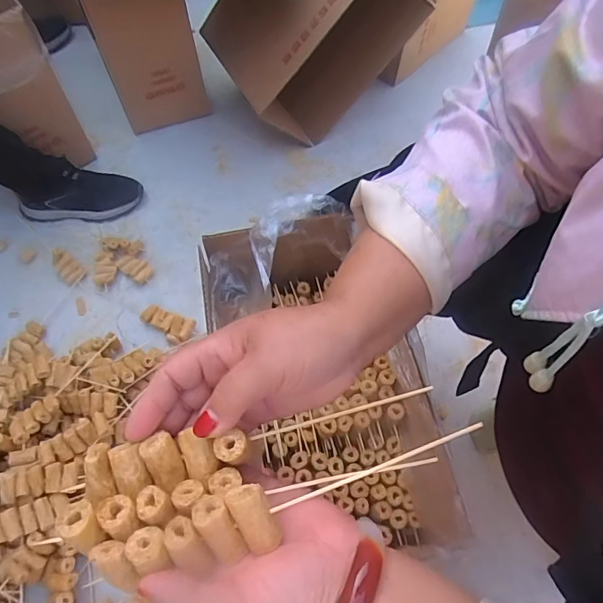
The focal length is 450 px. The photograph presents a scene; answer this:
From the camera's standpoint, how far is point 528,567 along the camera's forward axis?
650 mm

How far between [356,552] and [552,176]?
268mm

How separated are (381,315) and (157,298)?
66.4cm

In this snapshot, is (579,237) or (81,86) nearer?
(579,237)

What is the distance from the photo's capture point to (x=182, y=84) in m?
1.00

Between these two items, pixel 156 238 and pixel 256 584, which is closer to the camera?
pixel 256 584

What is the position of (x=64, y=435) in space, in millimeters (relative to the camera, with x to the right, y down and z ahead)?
(-335, 188, 635)

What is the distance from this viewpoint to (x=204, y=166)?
1.02 m

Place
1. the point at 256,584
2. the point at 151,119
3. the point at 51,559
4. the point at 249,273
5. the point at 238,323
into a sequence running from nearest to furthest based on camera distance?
the point at 256,584 < the point at 238,323 < the point at 249,273 < the point at 51,559 < the point at 151,119

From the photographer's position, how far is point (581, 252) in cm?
23.5

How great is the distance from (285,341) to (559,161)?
0.695 feet

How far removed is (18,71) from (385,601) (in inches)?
37.96

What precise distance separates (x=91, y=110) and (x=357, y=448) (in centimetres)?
100.7

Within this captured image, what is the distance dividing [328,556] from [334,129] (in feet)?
3.20

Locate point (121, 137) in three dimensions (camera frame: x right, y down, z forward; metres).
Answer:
(-0.428, -0.388, 1.068)

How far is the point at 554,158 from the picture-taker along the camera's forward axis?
290 mm

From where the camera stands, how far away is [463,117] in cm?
30.7

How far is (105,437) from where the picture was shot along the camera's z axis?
65.5cm

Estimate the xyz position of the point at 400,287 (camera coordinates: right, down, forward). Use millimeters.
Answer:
(61, -9, 280)

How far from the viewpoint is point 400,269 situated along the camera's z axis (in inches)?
11.04

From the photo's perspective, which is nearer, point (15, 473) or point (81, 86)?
point (15, 473)

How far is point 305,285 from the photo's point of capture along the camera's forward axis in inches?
24.52

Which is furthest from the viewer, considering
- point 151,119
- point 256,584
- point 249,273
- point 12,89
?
point 151,119
